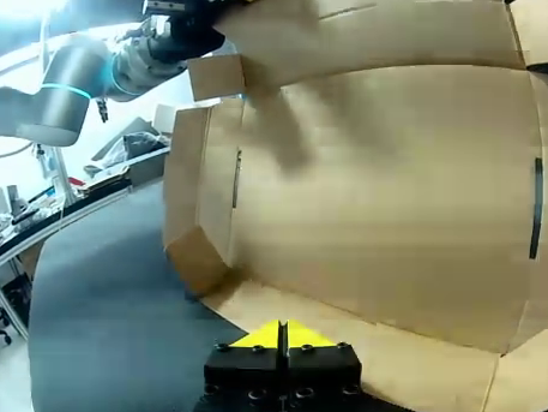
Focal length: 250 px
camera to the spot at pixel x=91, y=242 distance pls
That's 321 mm.

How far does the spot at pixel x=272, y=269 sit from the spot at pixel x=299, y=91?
Approximately 123 mm.

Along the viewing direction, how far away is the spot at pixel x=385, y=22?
105 mm or so.

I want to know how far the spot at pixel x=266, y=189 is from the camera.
174 mm, roughly.

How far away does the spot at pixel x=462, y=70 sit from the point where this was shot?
Roughly 88 mm from the viewpoint.

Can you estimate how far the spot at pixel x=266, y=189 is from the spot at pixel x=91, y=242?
They're about 327 mm apart.

